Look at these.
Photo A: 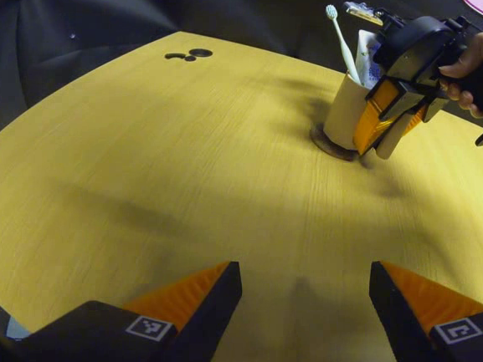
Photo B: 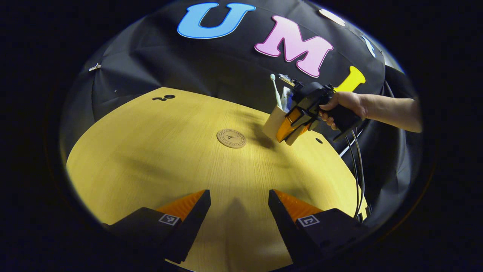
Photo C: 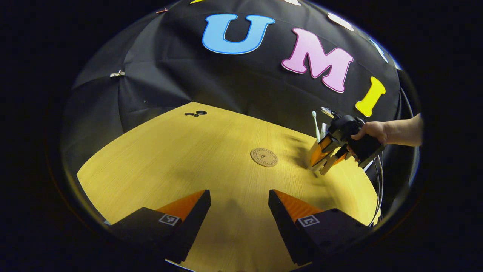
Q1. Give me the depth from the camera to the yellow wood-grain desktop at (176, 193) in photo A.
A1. around 10.5 in

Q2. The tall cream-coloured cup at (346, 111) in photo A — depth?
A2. around 11.9 in

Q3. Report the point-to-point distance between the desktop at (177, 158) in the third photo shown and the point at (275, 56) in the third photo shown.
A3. around 22.2 in

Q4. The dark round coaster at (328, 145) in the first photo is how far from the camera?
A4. around 14.0 in

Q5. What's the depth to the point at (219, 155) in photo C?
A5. around 12.6 in

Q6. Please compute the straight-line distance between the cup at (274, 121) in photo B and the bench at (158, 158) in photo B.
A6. around 12.6 in

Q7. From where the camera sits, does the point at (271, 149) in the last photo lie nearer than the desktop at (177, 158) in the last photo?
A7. no

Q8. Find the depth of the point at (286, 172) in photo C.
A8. around 12.6 in

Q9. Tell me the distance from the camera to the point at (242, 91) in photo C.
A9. around 21.5 in

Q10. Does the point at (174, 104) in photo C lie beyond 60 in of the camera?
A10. no

